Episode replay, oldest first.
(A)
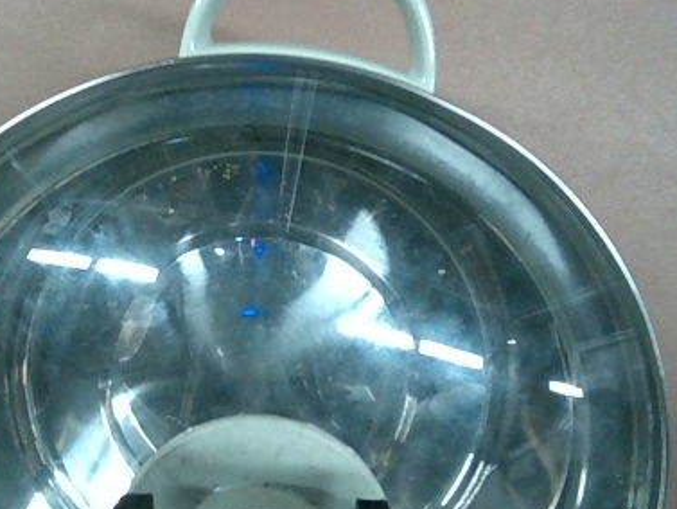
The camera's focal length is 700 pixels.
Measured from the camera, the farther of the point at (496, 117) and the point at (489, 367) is the point at (496, 117).
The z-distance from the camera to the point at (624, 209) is three hundred thirty-one millimetres.
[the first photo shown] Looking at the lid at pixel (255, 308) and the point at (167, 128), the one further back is the lid at pixel (255, 308).
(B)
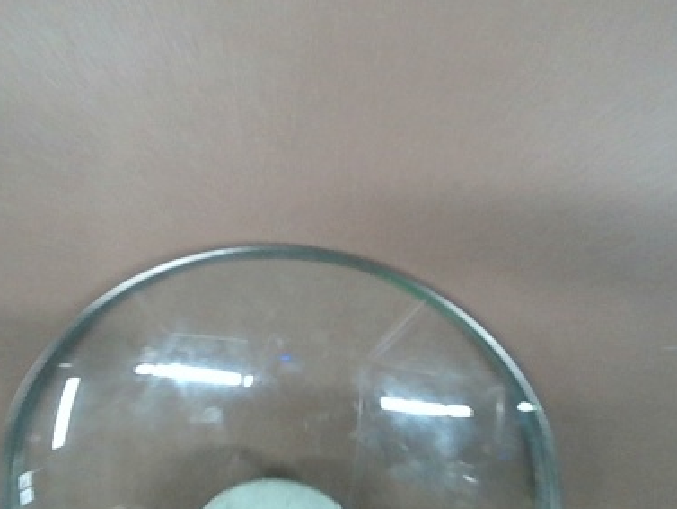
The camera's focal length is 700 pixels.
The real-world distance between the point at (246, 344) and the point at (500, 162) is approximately one hundred twenty-four millimetres.
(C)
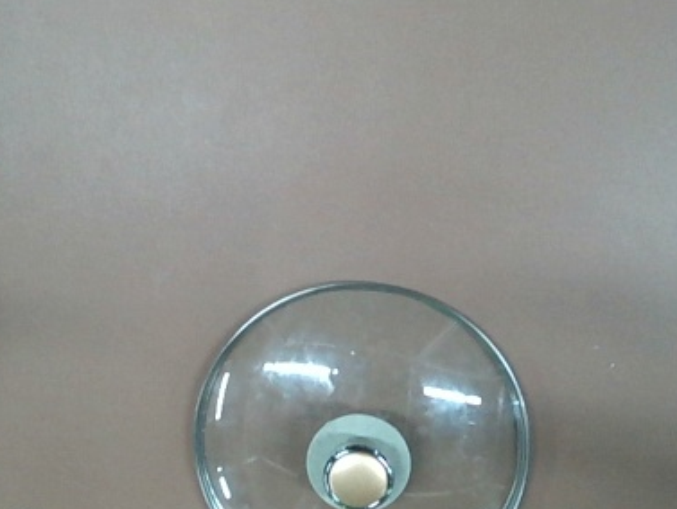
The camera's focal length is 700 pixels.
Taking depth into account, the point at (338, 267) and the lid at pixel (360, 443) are one hundred twenty-two millimetres apart.
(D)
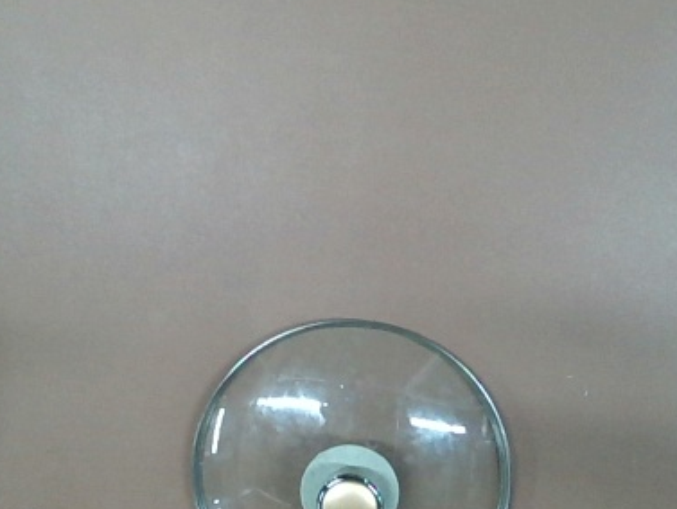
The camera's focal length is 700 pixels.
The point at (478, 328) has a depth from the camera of five hundred eighteen millimetres.
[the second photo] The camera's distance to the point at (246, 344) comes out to two hundred eighty-five millimetres.
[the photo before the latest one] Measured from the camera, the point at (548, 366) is four hundred ninety millimetres away.
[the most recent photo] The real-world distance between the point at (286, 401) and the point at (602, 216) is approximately two hundred sixty-seven millimetres.
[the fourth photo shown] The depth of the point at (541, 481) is five hundred twenty millimetres.
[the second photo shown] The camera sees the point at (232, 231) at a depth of two hundred seventy-nine millimetres.
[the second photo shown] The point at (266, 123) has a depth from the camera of two hundred seventy-three millimetres.
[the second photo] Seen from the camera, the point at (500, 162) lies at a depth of two hundred seventy-eight millimetres.
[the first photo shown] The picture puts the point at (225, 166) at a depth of two hundred twelve millimetres.
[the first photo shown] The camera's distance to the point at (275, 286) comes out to two hundred twenty-nine millimetres.
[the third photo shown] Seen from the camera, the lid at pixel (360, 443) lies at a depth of four hundred fifty-one millimetres.
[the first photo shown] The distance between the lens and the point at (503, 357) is two hundred thirty-two millimetres.
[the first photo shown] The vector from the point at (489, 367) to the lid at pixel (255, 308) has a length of eighty millimetres.
